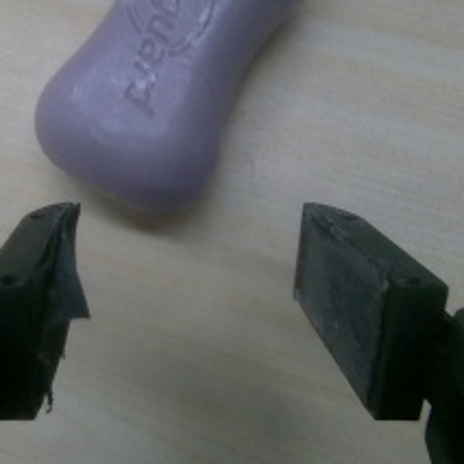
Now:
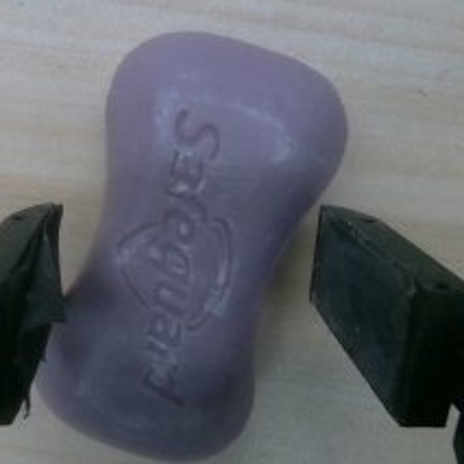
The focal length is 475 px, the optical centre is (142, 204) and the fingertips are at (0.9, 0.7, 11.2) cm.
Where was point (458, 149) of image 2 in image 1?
[425, 16]
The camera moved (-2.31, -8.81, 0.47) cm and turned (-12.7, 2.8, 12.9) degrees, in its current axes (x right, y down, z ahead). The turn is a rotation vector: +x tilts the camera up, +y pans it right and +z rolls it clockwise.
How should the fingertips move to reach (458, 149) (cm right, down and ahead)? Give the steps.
In image 1: (425, 16)
Lens distortion: small
Corrected for the turn = (425, 16) rotated by (12.7, -2.8, -12.9) degrees = (365, -178)
Shift in y = -178 - 149 = -327 px
Pixels from centre = -178 - 204 = -382 px
Depth = (focal length × move down - pixels from centre × move ahead) / shift = (475 × (-8.81) - (-382) × 0.47) / (-327) = (-4184.75 - (-179.54)) / (-327) = -4005.21 / (-327) = 12.2 cm
Right of the camera = (x - centre x) × depth / focal length = (458 - 142) × 12.2 / 475 = 8.1 cm
Down from the camera = (y - centre y) × depth / focal length = (149 - 204) × 12.2 / 475 = -1.4 cm
Offset = (right, down, depth) - fingertips = (8.1, -1.4, 12.2) - (0.9, 0.7, 11.2) = (7.2, -2.1, 1.0) cm
Between the fingers? no
